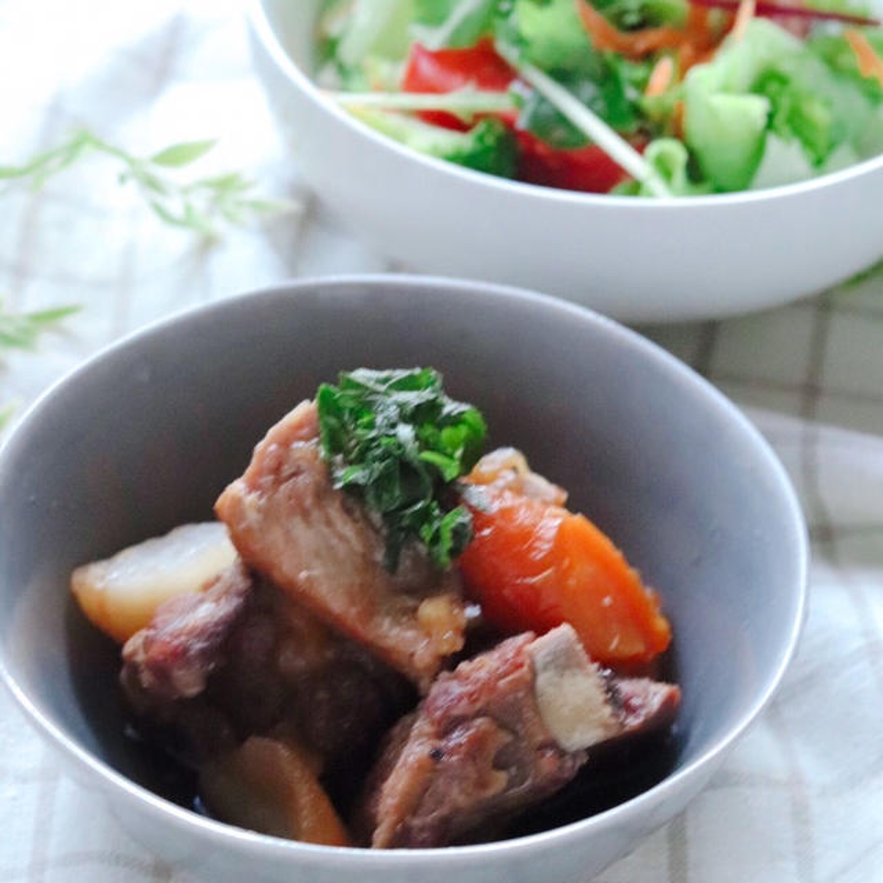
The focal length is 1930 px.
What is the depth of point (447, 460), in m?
0.31
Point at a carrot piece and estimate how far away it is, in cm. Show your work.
Pixel: (559, 580)
Edge pixels: (473, 522), (667, 646)
Apparent size = √((667 − 473)² + (646 − 522)²) = 230 px
Real size ≈ 3.7 cm
Distance = focal length × real size / apparent size = 1930 × 3.7 / 230 = 31.0 cm
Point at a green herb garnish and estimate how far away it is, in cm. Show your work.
Pixel: (403, 454)
Edge pixels: (359, 369), (454, 558)
Apparent size = √((454 − 359)² + (558 − 369)²) = 212 px
Real size ≈ 3.4 cm
Distance = focal length × real size / apparent size = 1930 × 3.4 / 212 = 31.0 cm
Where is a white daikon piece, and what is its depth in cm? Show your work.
Pixel: (151, 577)
Edge pixels: (83, 610), (228, 538)
Apparent size = √((228 − 83)² + (610 − 538)²) = 162 px
Real size ≈ 2.7 cm
Distance = focal length × real size / apparent size = 1930 × 2.7 / 162 = 32.2 cm
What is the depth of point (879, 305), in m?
0.44
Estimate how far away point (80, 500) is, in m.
0.33
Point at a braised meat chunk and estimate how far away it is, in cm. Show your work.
Pixel: (500, 738)
Edge pixels: (356, 821), (671, 686)
Apparent size = √((671 − 356)² + (821 − 686)²) = 343 px
Real size ≈ 5.1 cm
Distance = focal length × real size / apparent size = 1930 × 5.1 / 343 = 28.7 cm
